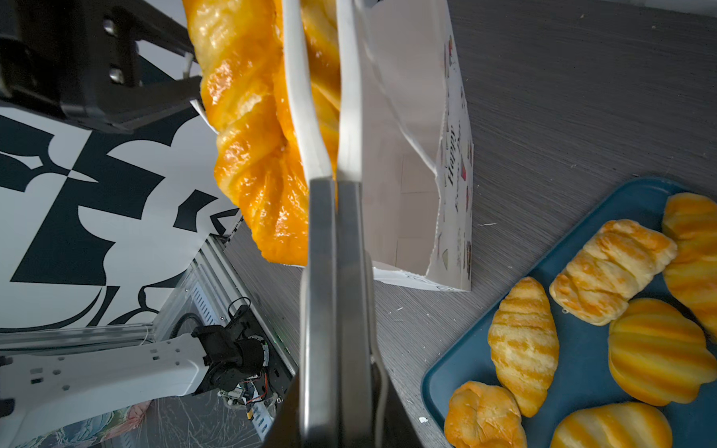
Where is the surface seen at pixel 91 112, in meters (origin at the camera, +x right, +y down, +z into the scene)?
(-0.137, -0.054, 0.128)

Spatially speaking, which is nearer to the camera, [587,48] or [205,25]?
[205,25]

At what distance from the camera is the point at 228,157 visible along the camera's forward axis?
9.8 centimetres

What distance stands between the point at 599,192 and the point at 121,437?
107.6 centimetres

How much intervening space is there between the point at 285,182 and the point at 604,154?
16.97 inches

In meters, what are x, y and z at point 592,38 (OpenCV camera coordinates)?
(0.324, -0.242, 0.394)

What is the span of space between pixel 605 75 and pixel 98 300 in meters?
0.972

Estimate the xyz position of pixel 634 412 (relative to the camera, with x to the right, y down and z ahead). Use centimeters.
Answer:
(27.0, 17.2, 28.3)

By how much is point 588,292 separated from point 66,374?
1.796 ft

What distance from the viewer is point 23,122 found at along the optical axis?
0.344 m

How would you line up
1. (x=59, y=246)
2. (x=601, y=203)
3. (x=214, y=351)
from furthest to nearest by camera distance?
(x=59, y=246) > (x=214, y=351) > (x=601, y=203)

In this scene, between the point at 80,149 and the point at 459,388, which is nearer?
the point at 459,388

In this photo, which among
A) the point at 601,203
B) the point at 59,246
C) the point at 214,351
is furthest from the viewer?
the point at 59,246

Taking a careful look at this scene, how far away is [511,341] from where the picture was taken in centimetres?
31.5

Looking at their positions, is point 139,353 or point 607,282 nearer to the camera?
point 607,282

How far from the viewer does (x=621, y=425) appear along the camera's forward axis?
0.279m

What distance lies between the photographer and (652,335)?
0.903 ft

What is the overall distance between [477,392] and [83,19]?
440mm

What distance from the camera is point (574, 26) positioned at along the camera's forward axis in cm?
40.7

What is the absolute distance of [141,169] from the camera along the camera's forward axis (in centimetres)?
48.0

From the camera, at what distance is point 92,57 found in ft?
0.407

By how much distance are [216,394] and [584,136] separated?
0.751m

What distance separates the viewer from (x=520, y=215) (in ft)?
1.254
